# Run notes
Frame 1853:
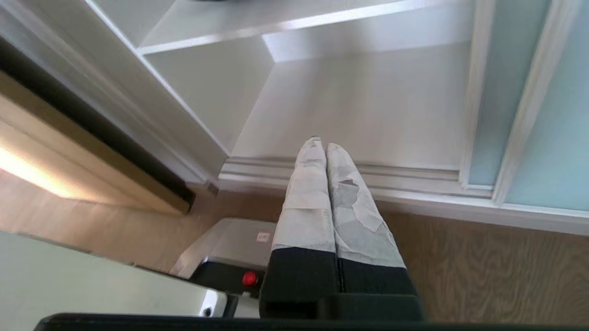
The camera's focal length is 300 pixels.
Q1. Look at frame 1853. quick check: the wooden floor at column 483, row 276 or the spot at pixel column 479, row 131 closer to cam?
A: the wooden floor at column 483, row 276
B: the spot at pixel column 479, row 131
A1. B

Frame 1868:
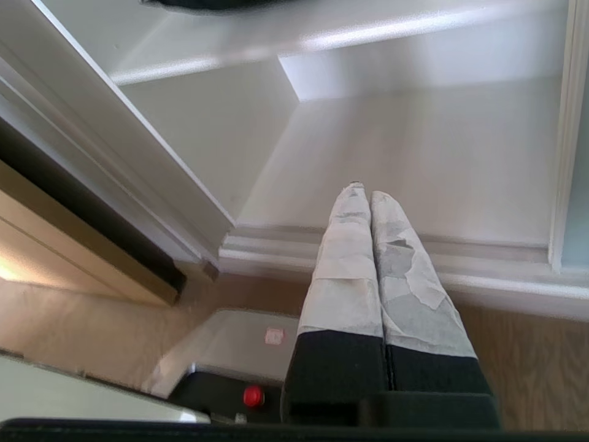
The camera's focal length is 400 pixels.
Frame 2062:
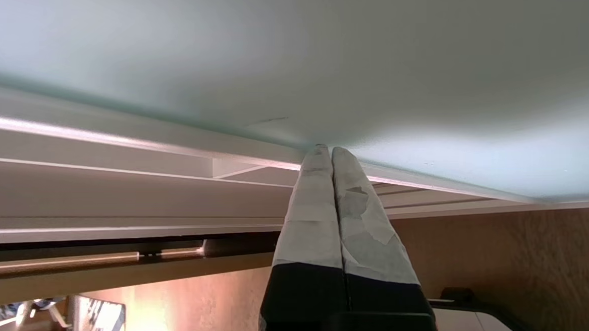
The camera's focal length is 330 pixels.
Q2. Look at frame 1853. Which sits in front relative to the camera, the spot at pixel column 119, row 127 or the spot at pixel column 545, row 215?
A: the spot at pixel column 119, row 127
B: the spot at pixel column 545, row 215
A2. B

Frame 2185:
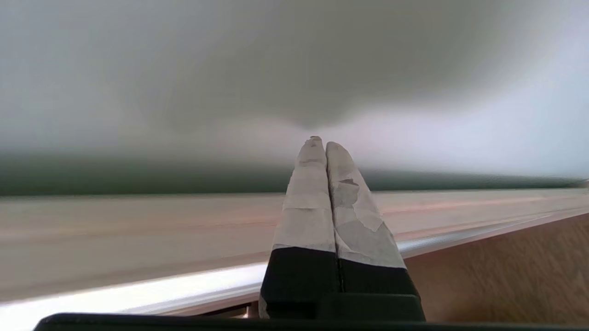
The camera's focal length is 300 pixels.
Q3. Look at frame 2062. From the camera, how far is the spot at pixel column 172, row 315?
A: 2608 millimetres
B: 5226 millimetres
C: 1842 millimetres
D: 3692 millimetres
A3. C

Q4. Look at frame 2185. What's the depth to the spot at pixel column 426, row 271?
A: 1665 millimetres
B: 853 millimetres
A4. B

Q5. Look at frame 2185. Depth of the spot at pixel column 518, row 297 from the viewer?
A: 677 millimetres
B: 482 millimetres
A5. A

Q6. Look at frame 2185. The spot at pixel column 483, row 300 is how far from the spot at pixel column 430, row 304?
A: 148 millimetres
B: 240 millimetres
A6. A

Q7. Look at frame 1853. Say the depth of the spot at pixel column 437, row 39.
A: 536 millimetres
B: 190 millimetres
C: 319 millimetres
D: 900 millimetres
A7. D

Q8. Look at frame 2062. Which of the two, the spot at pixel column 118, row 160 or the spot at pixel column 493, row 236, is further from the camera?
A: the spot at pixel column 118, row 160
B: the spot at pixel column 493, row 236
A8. B

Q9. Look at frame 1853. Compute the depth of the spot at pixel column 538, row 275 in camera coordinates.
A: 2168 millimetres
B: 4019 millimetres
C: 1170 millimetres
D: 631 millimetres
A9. D

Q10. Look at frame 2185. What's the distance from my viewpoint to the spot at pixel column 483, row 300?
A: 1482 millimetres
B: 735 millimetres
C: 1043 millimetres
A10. B

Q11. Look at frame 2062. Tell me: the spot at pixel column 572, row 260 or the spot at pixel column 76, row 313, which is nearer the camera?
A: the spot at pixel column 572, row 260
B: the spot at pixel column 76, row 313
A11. A

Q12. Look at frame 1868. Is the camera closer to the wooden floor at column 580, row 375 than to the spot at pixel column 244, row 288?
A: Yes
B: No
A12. A

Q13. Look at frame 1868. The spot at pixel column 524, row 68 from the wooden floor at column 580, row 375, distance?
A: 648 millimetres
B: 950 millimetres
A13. A

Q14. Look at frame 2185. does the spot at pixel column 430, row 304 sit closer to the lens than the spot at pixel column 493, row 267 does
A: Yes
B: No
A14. B

